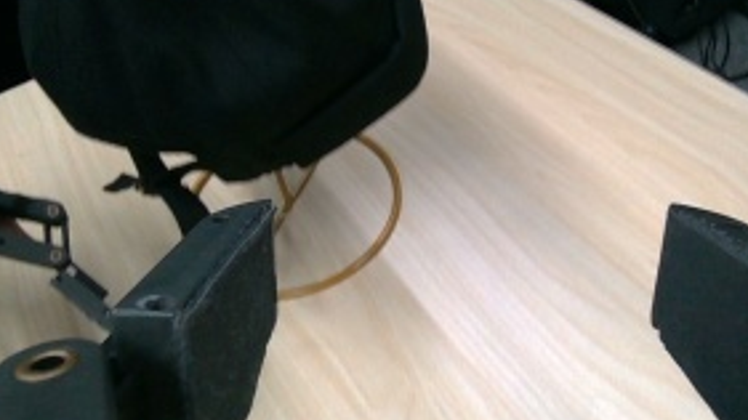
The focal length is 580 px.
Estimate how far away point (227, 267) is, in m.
0.077
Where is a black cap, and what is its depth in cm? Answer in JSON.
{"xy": [219, 6], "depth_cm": 22.0}
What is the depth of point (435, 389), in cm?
32.6
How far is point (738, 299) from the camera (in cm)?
7.8
